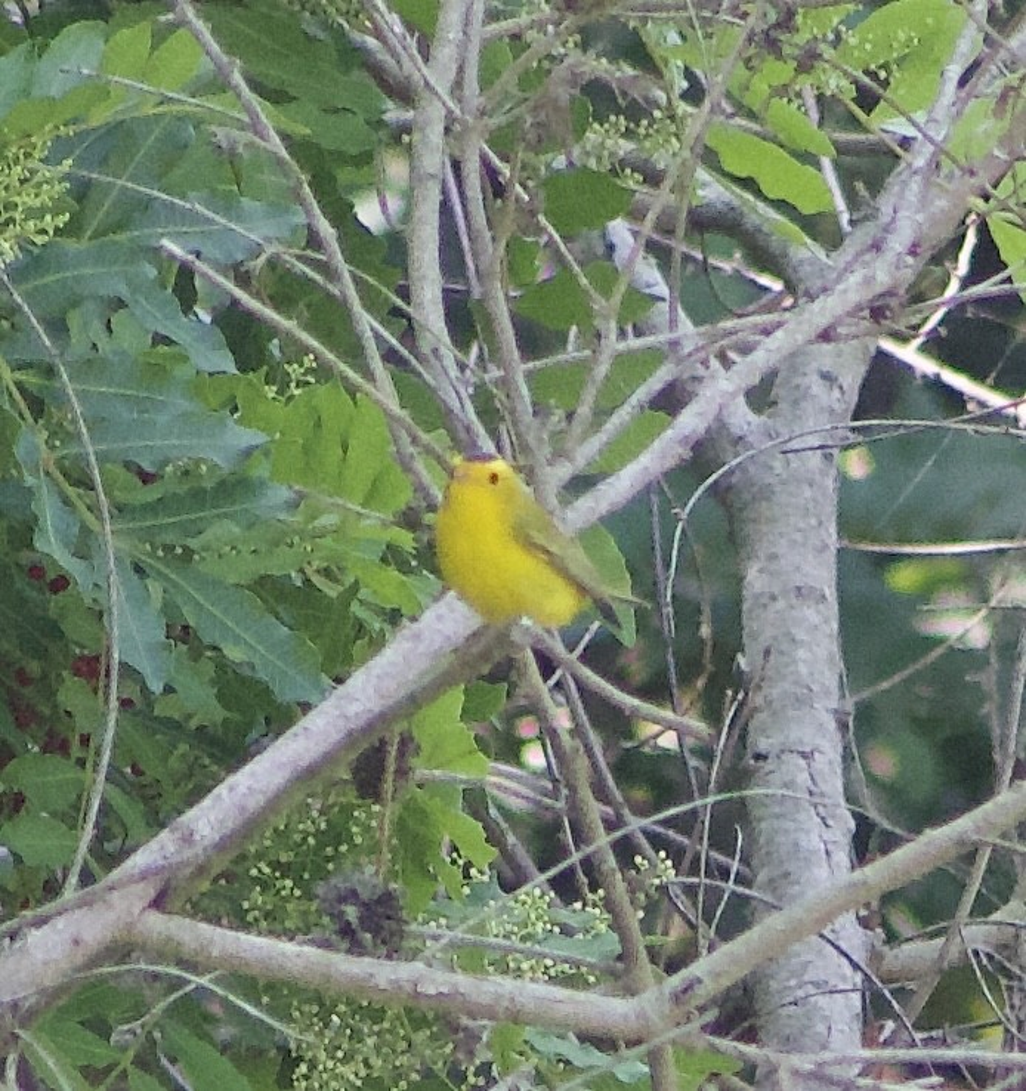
What's the distance from my viewpoint to the green leaf at pixel (153,414)?
[A] 1114 millimetres [B] 399 millimetres [C] 1863 millimetres [D] 666 millimetres
[A] 1114 millimetres

